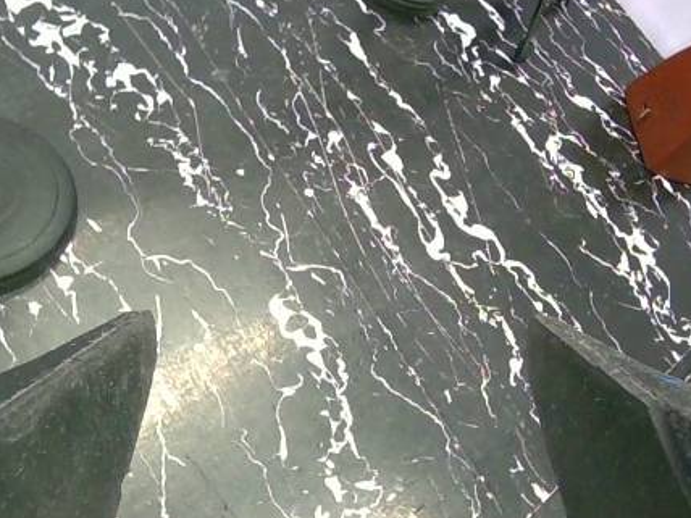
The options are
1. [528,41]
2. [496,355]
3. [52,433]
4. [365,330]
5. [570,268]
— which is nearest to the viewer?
[52,433]

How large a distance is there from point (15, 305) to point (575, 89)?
0.526m

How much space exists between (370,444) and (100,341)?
0.932ft

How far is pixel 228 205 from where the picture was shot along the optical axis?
41.2 centimetres

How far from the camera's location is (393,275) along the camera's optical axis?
0.439 meters

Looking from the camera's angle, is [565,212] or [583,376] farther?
[565,212]

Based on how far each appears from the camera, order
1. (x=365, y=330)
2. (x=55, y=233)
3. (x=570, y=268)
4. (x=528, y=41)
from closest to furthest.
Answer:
1. (x=55, y=233)
2. (x=365, y=330)
3. (x=570, y=268)
4. (x=528, y=41)

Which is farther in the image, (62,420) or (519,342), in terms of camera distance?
(519,342)

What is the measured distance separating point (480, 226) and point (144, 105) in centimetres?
26.0

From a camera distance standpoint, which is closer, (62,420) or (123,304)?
(62,420)

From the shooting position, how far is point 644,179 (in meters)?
0.599

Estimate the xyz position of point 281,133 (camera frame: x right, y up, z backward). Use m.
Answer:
(-0.046, 0.090, -0.454)

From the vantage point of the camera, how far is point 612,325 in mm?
501

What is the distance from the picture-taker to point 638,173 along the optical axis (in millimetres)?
598

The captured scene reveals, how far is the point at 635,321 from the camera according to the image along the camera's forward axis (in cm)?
51.3

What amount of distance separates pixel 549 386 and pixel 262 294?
276 millimetres

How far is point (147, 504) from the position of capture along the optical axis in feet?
1.053

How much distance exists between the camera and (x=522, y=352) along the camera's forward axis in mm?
454

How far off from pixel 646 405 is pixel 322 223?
0.350 meters

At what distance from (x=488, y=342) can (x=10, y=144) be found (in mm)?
329

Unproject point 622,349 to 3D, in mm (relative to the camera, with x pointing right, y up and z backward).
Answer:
(217, -71, -494)

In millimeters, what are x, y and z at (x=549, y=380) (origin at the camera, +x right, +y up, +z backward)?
(44, -26, -135)

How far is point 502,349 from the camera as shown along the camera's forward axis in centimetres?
44.9
